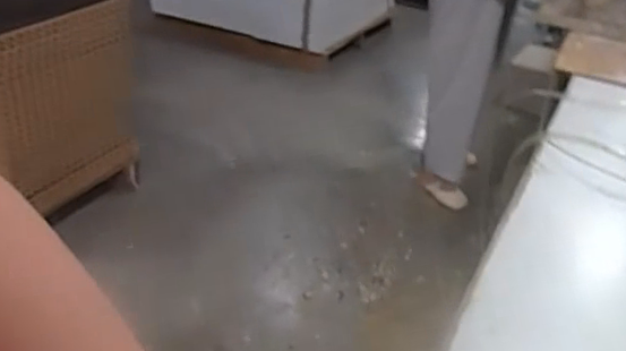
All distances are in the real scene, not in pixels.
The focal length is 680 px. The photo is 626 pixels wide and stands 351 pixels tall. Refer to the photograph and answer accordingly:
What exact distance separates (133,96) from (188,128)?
0.955ft

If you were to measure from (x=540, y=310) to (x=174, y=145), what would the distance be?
225.0cm

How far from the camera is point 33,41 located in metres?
1.84

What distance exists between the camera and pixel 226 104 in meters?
2.94

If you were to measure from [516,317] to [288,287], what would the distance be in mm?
1411

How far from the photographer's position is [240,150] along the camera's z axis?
9.030ft

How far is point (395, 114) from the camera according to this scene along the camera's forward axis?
115.12 inches

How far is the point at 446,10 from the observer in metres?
2.67

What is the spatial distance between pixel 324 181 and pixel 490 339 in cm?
206.8

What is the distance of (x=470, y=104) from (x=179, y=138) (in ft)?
3.84

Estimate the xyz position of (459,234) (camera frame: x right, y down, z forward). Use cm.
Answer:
(49.7, 20.3, 228.6)

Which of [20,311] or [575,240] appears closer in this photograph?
[20,311]

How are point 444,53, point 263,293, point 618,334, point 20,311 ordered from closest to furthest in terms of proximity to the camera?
point 20,311, point 618,334, point 263,293, point 444,53

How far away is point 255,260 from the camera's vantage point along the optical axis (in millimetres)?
2127

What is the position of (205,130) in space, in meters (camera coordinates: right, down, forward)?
(-0.432, -0.180, 2.772)

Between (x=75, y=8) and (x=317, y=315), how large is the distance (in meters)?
1.09

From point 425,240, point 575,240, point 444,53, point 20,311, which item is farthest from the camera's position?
point 444,53

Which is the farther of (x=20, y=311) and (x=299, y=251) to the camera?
(x=299, y=251)

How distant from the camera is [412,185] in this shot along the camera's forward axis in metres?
2.55

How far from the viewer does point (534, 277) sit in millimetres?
691

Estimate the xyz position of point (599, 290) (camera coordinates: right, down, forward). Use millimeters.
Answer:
(296, 119, 684)

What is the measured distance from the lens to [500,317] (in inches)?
25.23

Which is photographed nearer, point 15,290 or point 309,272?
point 15,290
